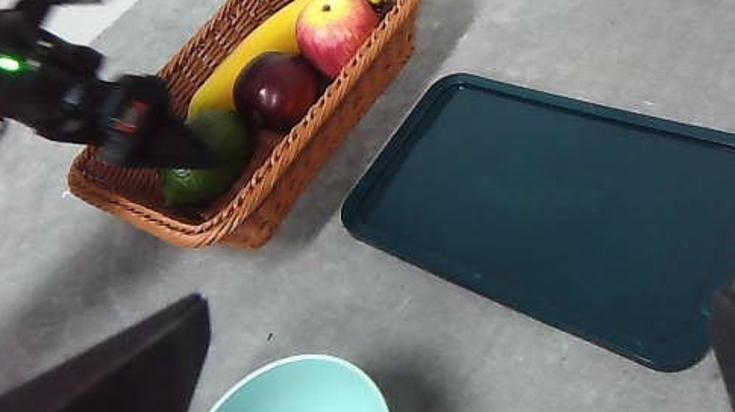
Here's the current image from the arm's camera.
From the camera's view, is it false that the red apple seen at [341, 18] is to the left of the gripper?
No
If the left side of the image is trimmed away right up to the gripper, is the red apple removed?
Yes
